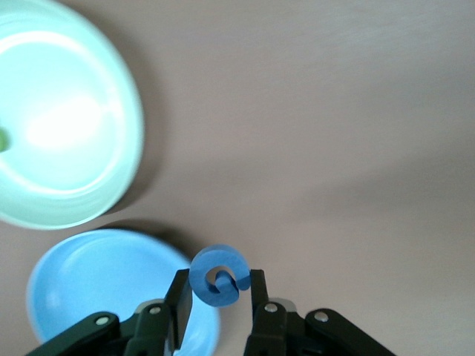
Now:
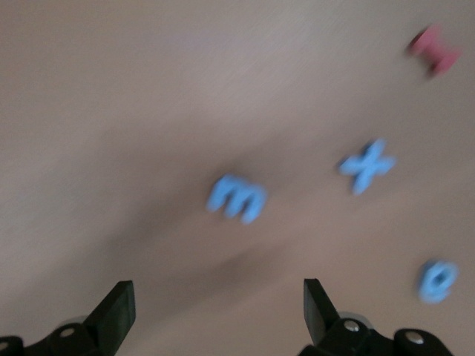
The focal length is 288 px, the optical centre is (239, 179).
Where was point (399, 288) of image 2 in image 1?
out of view
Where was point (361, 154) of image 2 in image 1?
out of view
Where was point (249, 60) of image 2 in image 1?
out of view
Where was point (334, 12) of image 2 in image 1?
out of view
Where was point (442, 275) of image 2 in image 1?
out of view
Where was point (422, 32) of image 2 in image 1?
out of view
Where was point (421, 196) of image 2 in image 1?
out of view
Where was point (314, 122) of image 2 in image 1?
out of view
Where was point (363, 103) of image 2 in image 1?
out of view
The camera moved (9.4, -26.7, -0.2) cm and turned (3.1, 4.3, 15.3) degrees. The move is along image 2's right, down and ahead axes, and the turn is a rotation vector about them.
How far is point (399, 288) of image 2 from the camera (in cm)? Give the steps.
In image 1: out of view, so can't triangulate
Depth ≈ 25.1 cm
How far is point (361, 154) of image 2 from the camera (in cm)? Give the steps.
In image 1: out of view, so can't triangulate
Depth ≈ 22.2 cm
